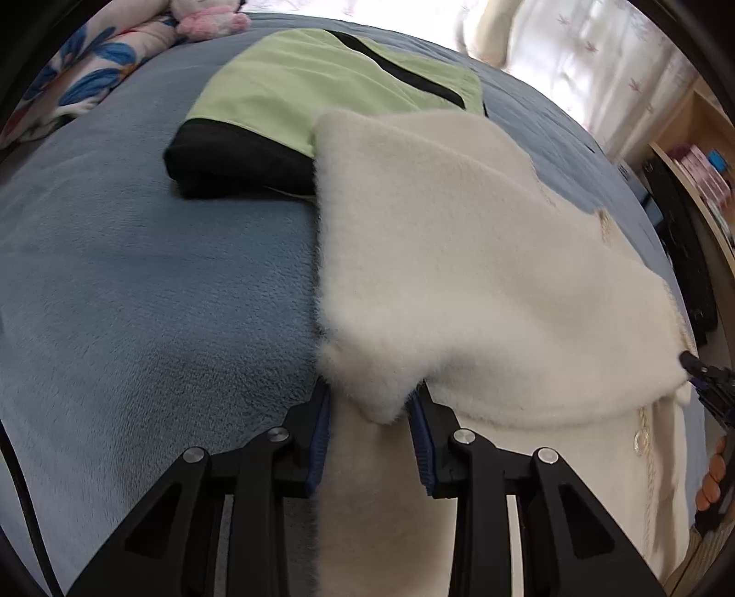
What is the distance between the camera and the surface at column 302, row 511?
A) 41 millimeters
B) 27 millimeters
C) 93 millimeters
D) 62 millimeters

C) 93 millimeters

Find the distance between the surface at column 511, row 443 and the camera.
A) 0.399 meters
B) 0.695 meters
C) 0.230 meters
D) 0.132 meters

D) 0.132 meters

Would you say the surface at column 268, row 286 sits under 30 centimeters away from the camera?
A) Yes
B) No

A) Yes

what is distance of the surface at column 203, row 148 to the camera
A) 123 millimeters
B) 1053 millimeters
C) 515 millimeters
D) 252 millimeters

A) 123 millimeters

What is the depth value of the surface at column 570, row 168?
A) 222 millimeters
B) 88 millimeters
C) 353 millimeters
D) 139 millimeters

C) 353 millimeters

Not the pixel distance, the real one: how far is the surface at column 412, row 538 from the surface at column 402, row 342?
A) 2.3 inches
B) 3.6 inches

B) 3.6 inches

